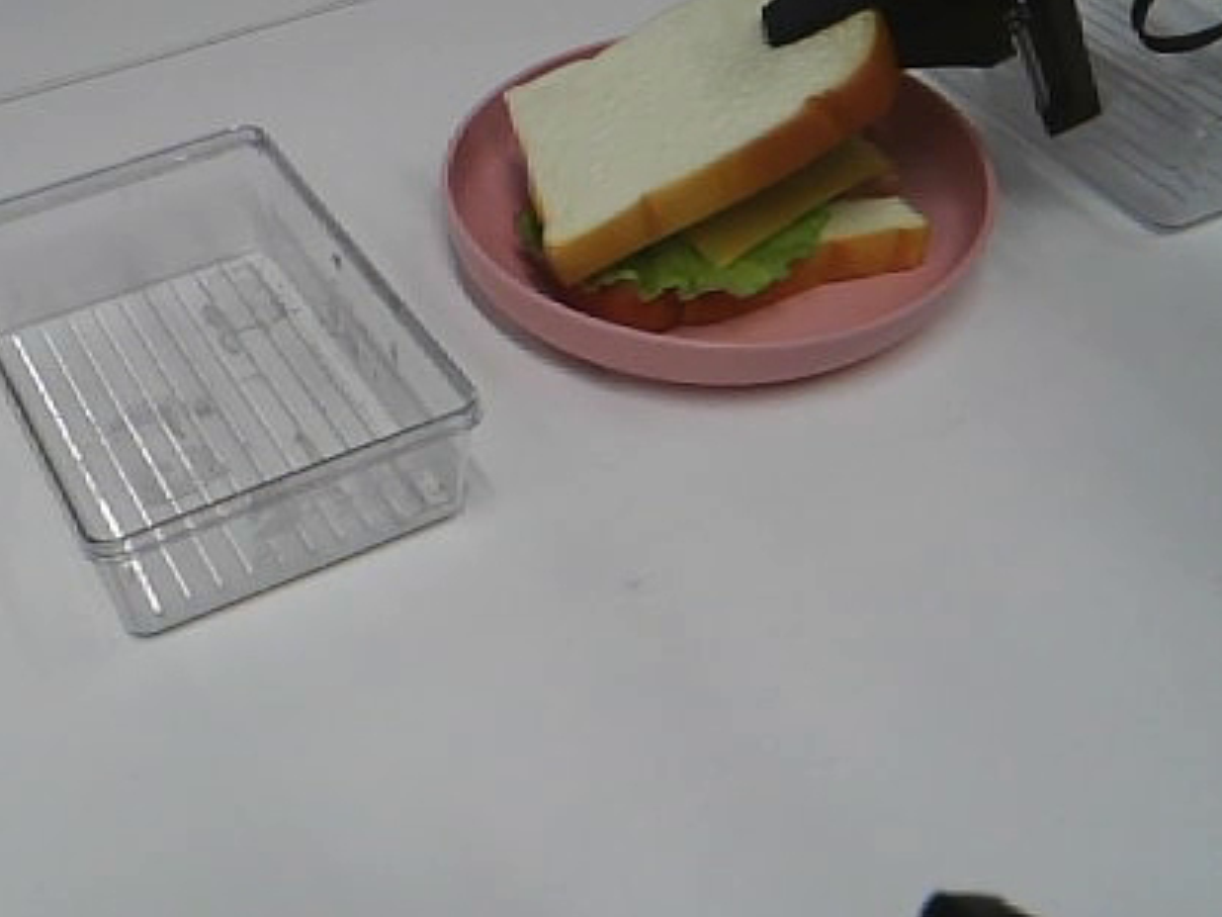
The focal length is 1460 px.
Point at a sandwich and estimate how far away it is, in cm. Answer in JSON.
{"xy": [707, 179], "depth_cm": 51.3}
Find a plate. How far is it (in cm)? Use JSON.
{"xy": [820, 330], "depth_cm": 53.9}
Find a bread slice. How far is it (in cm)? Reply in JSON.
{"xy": [654, 135], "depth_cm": 53.4}
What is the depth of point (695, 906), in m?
0.396
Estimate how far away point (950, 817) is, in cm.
41.1
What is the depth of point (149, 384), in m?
0.548
